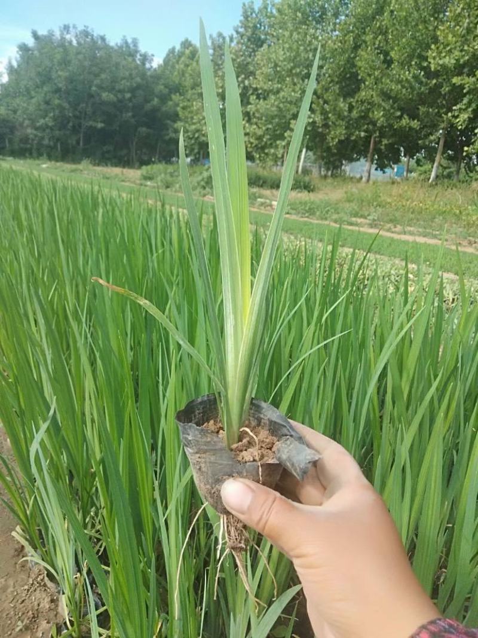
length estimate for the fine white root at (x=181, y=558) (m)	0.09
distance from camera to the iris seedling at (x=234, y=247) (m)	0.49
